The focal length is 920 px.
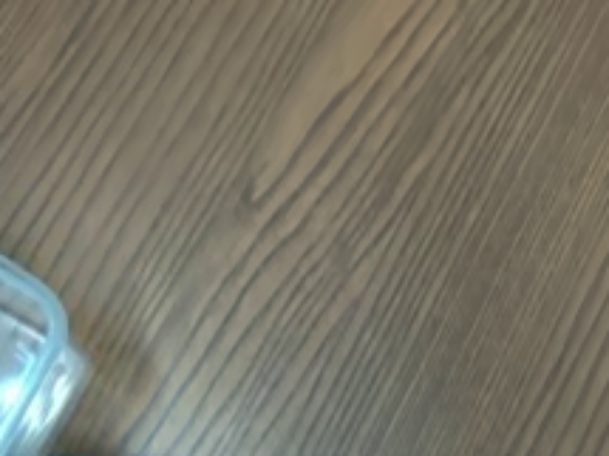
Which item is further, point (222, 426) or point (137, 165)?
point (137, 165)

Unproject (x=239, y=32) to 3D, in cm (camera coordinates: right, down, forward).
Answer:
(-3.1, -9.5, 46.6)

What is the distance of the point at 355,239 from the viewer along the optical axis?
0.434 metres

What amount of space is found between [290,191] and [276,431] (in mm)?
114

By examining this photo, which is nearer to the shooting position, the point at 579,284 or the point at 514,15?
the point at 579,284

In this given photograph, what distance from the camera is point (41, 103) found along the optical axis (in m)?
0.455

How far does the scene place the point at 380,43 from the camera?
0.465 m

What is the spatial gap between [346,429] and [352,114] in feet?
0.498

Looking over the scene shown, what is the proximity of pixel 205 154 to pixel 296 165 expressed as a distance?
0.142 feet

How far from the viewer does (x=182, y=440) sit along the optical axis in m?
0.406

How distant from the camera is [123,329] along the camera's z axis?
0.421 meters

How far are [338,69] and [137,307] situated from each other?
0.496 feet

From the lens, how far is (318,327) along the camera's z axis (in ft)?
1.382

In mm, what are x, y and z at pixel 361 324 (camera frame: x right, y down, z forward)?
(27, 45, 422)

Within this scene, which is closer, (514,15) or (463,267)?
(463,267)

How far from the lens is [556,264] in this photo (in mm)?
430

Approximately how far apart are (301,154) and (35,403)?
0.550 ft

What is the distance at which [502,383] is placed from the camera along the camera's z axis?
412 millimetres

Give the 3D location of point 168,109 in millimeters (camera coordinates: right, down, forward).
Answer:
(-64, -56, 454)

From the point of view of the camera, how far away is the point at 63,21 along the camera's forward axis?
1.535ft

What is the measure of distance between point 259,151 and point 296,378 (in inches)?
4.35
